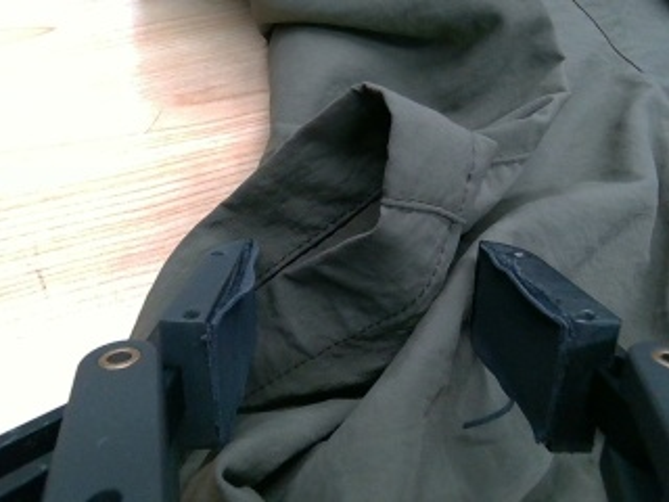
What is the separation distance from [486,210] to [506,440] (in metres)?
0.06

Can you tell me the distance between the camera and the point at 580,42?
21.4 cm

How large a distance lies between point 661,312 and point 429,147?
0.311 ft

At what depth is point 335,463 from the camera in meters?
0.09

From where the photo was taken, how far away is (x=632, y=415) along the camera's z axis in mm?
61

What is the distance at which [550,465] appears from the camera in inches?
4.29

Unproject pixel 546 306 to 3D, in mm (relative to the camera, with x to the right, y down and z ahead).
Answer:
(35, 9, 76)

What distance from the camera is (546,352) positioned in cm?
7.4

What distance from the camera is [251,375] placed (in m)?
0.10

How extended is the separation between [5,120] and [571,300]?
18.0 cm

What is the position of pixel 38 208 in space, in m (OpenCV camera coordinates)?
(-0.093, -0.014, 0.140)

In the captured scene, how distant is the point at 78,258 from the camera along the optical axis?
5.29 inches

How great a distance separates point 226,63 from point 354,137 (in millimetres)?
95

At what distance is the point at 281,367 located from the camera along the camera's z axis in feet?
0.35

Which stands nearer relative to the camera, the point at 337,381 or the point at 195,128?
the point at 337,381

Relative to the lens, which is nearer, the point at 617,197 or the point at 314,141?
the point at 314,141

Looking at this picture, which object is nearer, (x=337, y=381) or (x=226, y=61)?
(x=337, y=381)

